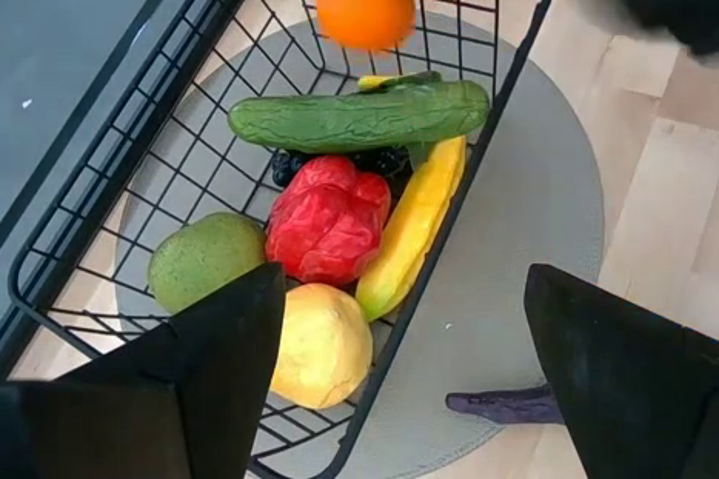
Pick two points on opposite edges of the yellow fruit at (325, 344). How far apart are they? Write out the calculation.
Actual span ≈ 6.5 cm
Endpoints: (314, 409), (335, 289)
Span in pixels = sqrt((335 - 314)^2 + (409 - 289)^2) = 122 px
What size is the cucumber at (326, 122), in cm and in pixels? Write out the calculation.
Actual span ≈ 15.4 cm
Endpoints: (234, 131), (488, 109)
Span in pixels = sqrt((488 - 234)^2 + (131 - 109)^2) = 255 px
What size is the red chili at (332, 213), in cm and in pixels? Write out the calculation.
Actual span ≈ 7.3 cm
Endpoints: (298, 278), (356, 169)
Span in pixels = sqrt((356 - 298)^2 + (278 - 169)^2) = 123 px
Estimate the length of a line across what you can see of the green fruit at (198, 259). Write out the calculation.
Actual span ≈ 7.8 cm
Endpoints: (151, 287), (257, 225)
Span in pixels = sqrt((257 - 151)^2 + (287 - 225)^2) = 123 px
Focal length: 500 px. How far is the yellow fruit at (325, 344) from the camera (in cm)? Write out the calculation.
Depth = focal length * actual span / span in pixels = 500 * 6.5 / 122 = 26.6 cm
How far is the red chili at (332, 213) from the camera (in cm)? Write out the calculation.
Depth = focal length * actual span / span in pixels = 500 * 7.3 / 123 = 29.7 cm
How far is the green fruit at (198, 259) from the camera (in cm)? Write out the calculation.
Depth = focal length * actual span / span in pixels = 500 * 7.8 / 123 = 31.7 cm
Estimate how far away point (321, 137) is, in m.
0.287
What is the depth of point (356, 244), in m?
0.285
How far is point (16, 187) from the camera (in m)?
1.614
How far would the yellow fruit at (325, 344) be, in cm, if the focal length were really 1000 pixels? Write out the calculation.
Depth = focal length * actual span / span in pixels = 1000 * 6.5 / 122 = 53.3 cm
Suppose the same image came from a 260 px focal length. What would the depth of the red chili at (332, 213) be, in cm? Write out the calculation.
Depth = focal length * actual span / span in pixels = 260 * 7.3 / 123 = 15.4 cm
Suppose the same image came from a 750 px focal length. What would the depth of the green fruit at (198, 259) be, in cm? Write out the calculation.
Depth = focal length * actual span / span in pixels = 750 * 7.8 / 123 = 47.6 cm
